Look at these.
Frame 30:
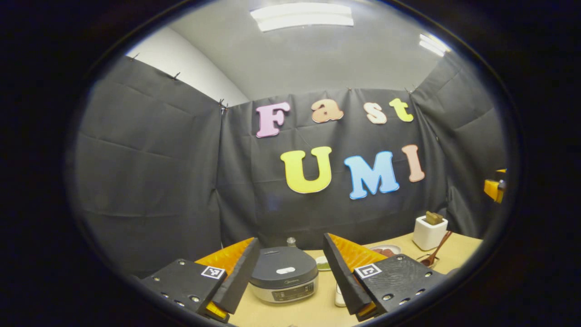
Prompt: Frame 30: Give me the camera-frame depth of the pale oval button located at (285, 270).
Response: Maybe 12.4 inches.

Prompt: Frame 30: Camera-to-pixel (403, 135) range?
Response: Its depth is about 34.8 inches.

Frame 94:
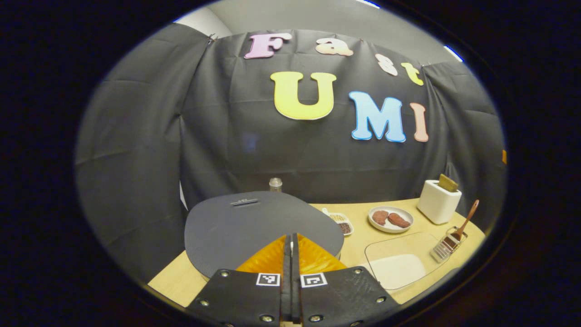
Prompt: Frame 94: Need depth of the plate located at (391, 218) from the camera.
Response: Maybe 17.2 inches.

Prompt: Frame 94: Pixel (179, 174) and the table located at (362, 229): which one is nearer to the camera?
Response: the table located at (362, 229)

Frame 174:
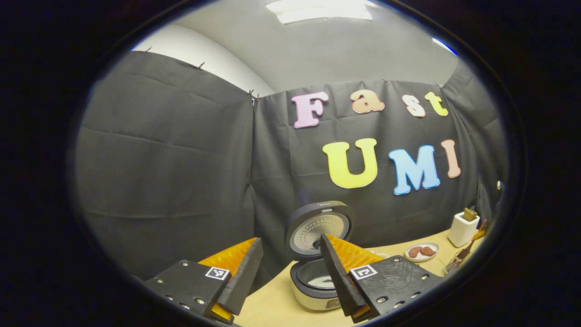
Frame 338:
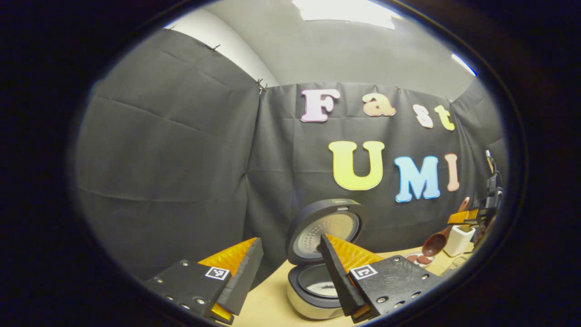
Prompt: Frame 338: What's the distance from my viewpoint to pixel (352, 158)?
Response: The depth is 32.2 inches.

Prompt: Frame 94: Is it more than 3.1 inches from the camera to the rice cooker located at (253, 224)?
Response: yes

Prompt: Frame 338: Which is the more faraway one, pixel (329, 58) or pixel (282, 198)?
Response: Pixel (329, 58) is the farther one.

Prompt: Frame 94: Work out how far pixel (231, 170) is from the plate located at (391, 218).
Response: Somewhere around 31.3 inches.

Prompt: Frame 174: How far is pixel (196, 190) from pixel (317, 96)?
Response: Around 45.9 inches, point to point.

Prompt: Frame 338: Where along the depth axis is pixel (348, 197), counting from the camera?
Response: Estimated at 30.3 inches.

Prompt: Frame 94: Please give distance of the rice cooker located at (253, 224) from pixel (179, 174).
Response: Roughly 29.6 inches in a straight line.

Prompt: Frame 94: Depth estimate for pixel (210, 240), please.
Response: About 5.9 inches from the camera.

